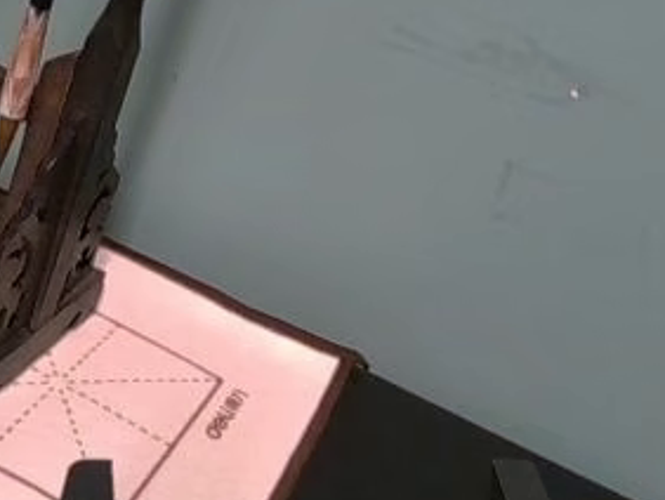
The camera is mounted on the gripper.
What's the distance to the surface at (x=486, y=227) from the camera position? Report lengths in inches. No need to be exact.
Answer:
The camera is 16 in from the surface at (x=486, y=227).
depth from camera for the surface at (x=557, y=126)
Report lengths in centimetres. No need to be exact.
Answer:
The depth is 38 cm.
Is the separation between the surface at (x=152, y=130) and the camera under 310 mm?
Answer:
No.
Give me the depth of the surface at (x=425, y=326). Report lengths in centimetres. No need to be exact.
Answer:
Maybe 43 cm.
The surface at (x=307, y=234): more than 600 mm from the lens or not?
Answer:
No.
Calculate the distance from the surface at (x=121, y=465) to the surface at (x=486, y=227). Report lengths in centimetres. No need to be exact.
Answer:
About 18 cm, straight-line.
